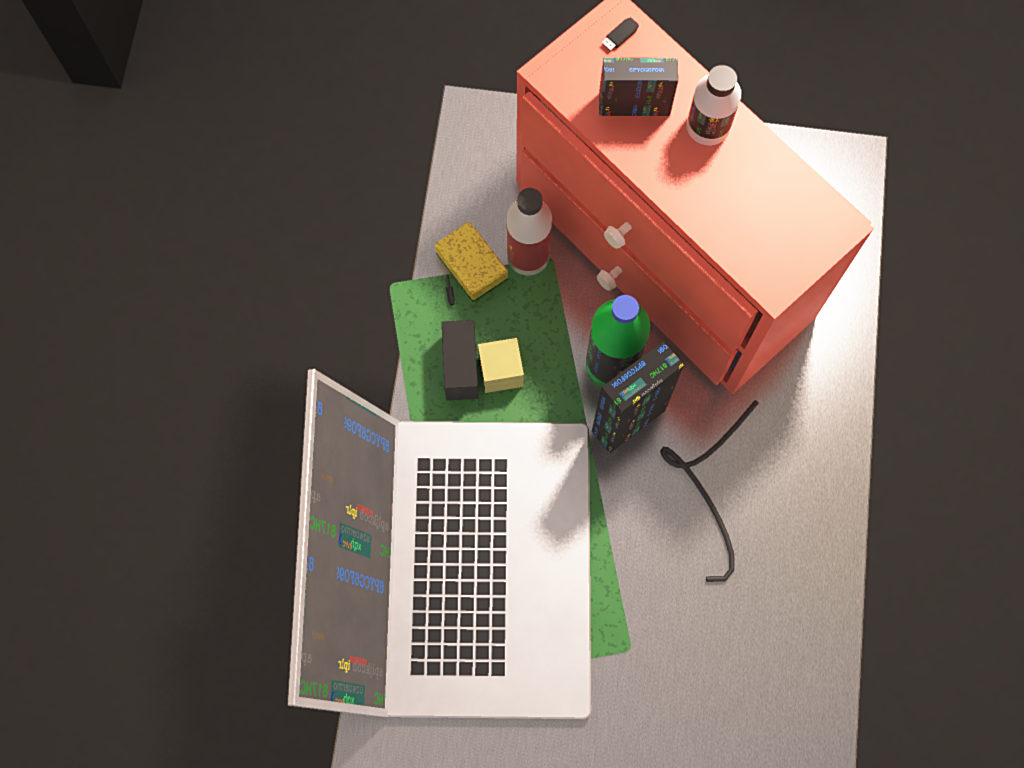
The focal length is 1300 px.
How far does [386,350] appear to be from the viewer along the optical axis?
2559mm

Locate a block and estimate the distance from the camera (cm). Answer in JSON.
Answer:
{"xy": [501, 365], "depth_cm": 160.5}

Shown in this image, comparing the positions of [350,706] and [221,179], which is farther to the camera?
[221,179]

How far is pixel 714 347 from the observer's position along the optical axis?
1547mm

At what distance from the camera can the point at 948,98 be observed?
2.727 metres

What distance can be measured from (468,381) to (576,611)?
308 millimetres

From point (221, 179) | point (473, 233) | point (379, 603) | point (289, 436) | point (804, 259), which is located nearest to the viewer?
point (804, 259)

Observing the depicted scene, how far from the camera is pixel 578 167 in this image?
4.897 ft

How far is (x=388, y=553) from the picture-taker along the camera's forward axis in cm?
155.8

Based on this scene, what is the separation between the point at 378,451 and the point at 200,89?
1.455 metres

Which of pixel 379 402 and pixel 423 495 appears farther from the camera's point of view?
pixel 379 402

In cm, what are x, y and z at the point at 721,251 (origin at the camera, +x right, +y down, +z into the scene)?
(22.7, -14.4, 140.5)

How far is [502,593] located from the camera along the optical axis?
1.557 metres

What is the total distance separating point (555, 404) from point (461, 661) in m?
0.341

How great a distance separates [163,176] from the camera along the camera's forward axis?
267.2 centimetres

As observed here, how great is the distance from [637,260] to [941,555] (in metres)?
1.192

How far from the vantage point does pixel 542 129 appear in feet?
4.919

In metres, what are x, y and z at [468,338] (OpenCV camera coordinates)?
(-0.054, -0.057, 1.612)
